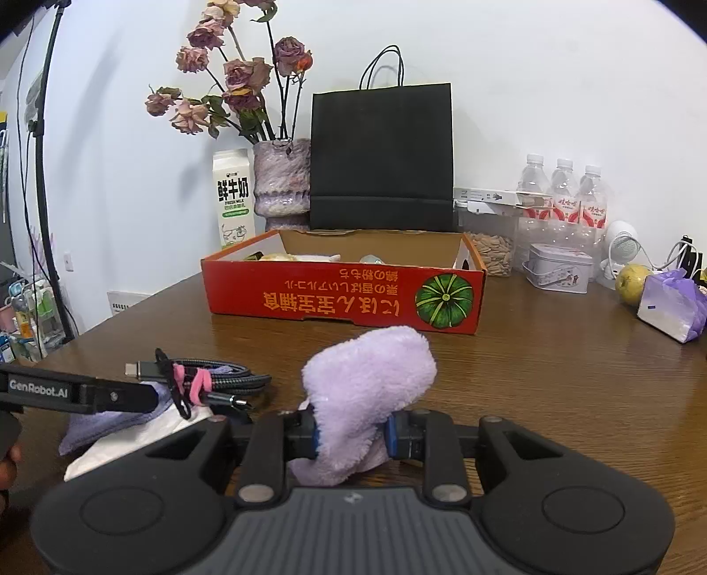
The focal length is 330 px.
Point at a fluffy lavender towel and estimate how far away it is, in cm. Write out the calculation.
Position in the image: (366, 378)
Edges: (302, 374), (383, 422)
Size in the image = √((383 − 302)² + (422 − 374)²) = 94 px
Actual size ≈ 3.3 cm
Depth = focal length × actual size / size in the image = 330 × 3.3 / 94 = 11.6 cm
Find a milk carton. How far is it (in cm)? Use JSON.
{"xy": [234, 182], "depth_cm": 54.8}
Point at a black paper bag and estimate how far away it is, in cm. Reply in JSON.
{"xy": [381, 146], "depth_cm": 49.3}
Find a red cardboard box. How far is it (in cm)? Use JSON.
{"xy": [428, 286], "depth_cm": 31.8}
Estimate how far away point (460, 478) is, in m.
0.06
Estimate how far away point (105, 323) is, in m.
0.38
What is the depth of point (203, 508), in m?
0.05
